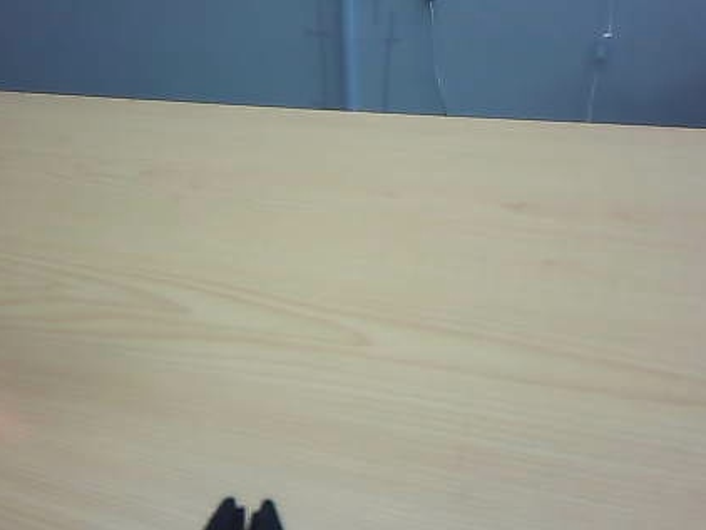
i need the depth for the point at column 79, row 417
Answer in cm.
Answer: Approximately 36.5 centimeters.
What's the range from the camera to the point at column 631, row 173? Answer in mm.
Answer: Roughly 623 millimeters from the viewpoint.
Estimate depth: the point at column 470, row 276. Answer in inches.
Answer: It's 19.0 inches away.
